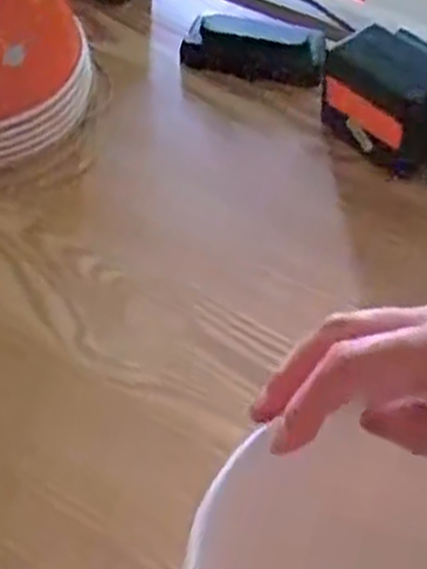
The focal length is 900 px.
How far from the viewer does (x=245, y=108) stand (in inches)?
25.97

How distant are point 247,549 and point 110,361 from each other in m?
0.140

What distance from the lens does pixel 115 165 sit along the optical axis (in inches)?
24.81

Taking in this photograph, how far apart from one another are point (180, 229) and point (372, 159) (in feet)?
0.455

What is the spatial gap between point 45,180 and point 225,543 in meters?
0.296

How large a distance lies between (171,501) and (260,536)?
0.053 meters

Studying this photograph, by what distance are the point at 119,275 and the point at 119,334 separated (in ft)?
0.152

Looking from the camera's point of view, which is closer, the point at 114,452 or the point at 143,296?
the point at 114,452

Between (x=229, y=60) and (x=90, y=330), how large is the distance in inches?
9.70

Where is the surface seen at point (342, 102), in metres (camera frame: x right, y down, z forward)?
(0.087, -0.123, 0.594)

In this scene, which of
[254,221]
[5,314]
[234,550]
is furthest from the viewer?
[254,221]

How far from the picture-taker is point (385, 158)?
1.962 ft

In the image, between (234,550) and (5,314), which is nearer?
(234,550)

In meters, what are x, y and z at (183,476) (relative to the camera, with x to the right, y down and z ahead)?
(-0.016, 0.100, 0.484)

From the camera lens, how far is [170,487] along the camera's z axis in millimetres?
482

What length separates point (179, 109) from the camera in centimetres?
65.4

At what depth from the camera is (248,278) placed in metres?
0.578

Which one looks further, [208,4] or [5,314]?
[208,4]

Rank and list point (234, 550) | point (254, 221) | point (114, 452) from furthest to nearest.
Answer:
point (254, 221), point (114, 452), point (234, 550)

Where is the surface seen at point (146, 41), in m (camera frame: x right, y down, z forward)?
(-0.054, -0.198, 0.715)

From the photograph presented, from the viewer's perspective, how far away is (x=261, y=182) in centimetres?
62.5

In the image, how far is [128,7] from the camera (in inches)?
28.38

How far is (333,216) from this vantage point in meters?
0.606
